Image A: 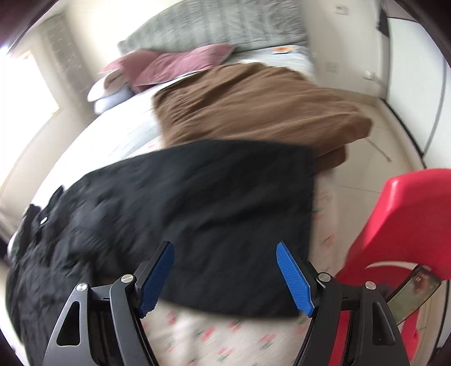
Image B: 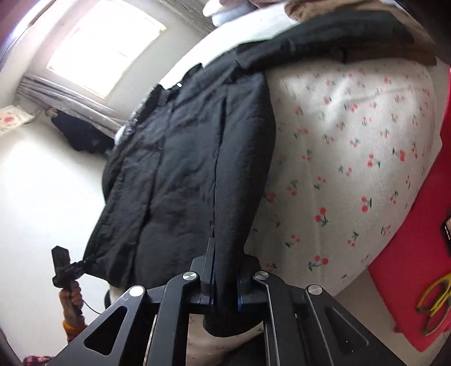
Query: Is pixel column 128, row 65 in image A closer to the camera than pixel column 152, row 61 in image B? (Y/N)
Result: Y
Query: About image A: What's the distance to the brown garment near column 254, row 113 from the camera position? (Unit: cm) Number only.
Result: 25.7
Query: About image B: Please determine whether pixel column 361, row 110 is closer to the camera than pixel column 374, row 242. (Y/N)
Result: N
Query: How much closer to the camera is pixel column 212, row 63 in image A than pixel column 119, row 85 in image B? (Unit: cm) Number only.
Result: 84.2
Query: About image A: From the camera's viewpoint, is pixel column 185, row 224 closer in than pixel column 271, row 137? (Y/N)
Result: Y
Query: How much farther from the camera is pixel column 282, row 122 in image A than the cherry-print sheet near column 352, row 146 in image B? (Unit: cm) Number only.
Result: 8.4
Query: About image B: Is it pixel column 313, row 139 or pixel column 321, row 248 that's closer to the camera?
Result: pixel column 321, row 248
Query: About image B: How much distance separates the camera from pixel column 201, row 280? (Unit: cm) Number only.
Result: 8.0
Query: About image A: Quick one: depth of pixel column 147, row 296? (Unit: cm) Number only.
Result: 6.3
